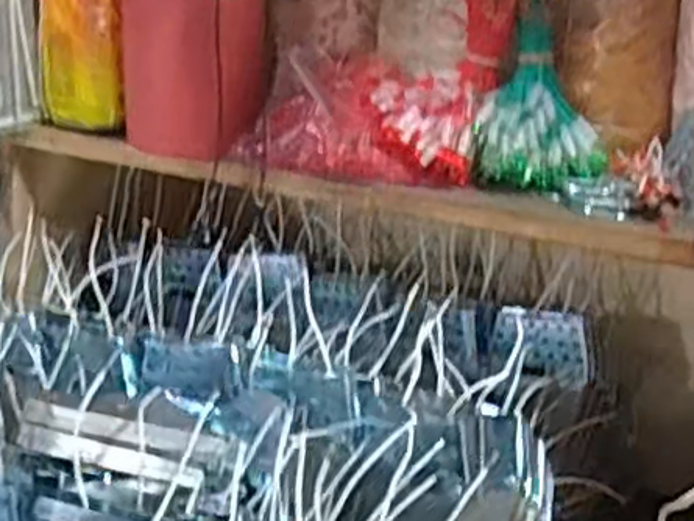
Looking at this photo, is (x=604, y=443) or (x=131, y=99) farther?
(x=604, y=443)

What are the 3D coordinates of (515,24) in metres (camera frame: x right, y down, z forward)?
(0.106, -0.149, 0.597)

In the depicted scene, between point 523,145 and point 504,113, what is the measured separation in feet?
0.076

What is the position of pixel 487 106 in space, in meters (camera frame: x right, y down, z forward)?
(0.087, -0.095, 0.588)

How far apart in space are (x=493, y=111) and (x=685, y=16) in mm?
141

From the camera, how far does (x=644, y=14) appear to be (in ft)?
1.940

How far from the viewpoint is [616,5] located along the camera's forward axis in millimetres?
596

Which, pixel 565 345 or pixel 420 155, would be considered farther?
pixel 565 345

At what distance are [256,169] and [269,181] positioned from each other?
13mm

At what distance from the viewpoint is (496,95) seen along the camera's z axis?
59.7 centimetres

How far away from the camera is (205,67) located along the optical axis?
590mm

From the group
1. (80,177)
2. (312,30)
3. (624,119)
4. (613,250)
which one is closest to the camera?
(613,250)

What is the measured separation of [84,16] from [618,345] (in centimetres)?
49.1

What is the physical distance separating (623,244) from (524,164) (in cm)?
8.1

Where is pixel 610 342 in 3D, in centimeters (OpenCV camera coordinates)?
(22.0, 6.8, 79.9)

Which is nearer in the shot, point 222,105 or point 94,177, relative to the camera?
point 222,105

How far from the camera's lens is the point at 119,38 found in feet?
2.140

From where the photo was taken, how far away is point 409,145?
59.4 centimetres

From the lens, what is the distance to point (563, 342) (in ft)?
2.147

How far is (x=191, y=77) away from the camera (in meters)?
0.601

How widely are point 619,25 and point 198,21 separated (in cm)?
26.4

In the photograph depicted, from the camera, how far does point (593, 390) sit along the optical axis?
2.341ft

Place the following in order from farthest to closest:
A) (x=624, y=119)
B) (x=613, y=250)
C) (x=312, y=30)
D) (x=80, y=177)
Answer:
(x=80, y=177), (x=312, y=30), (x=624, y=119), (x=613, y=250)
